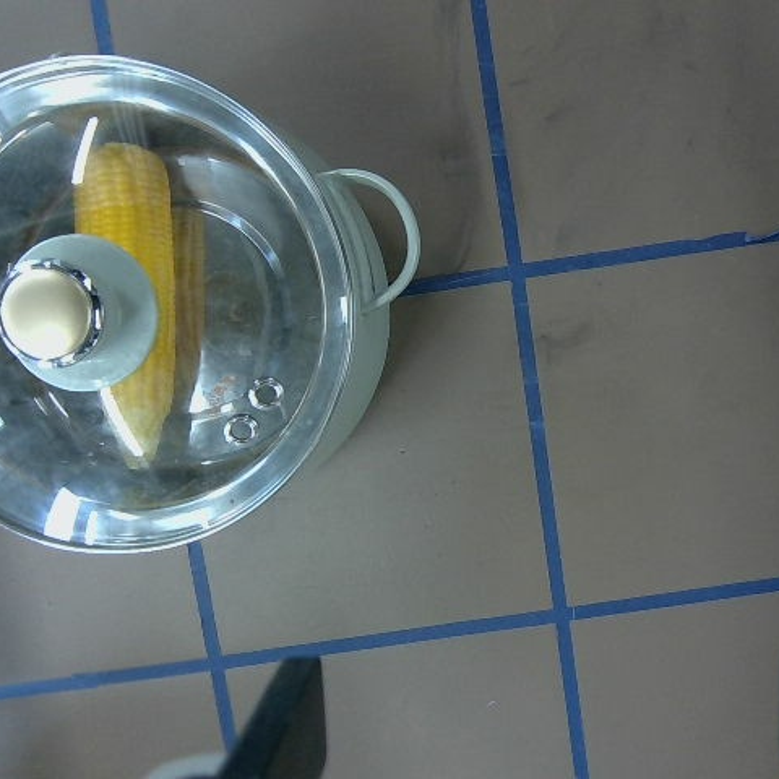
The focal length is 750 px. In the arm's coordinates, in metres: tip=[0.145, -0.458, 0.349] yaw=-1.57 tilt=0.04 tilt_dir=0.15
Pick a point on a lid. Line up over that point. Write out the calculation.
Lid: at (109, 307)
Going straight down, the gripper lands at: (513, 447)
Error right in the picture ≈ -0.175 m
Error up in the picture ≈ 0.087 m
Picture right, in the arm's axes = (cos(yaw), sin(yaw)) = (cos(-1.57), sin(-1.57)) = (0.001, -1.000)
Picture up, in the arm's axes = (-sin(yaw), cos(yaw)) = (1.000, 0.001)
Move = error right · picture right + error up · picture up = -0.175 · (0.001, -1.000) + 0.087 · (1.000, 0.001) = (0.087, 0.175) m
New position = tip + move = (0.145, -0.458) + (0.087, 0.175) = (0.232, -0.283) m
Length of the move = √(0.087² + 0.175²) = 0.195 m
Already lined up (within 0.02 m)? 0.195 ≥ 0.02, so no
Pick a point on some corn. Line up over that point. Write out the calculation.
Corn: at (124, 190)
Going straight down, the gripper lands at: (513, 447)
Error right in the picture ≈ -0.207 m
Error up in the picture ≈ 0.154 m
Picture right, in the arm's axes = (cos(yaw), sin(yaw)) = (cos(-1.57), sin(-1.57)) = (0.001, -1.000)
Picture up, in the arm's axes = (-sin(yaw), cos(yaw)) = (1.000, 0.001)
Move = error right · picture right + error up · picture up = -0.207 · (0.001, -1.000) + 0.154 · (1.000, 0.001) = (0.154, 0.207) m
New position = tip + move = (0.145, -0.458) + (0.154, 0.207) = (0.299, -0.251) m
Length of the move = √(0.154² + 0.207²) = 0.258 m
Already lined up (within 0.02 m)? 0.258 ≥ 0.02, so no
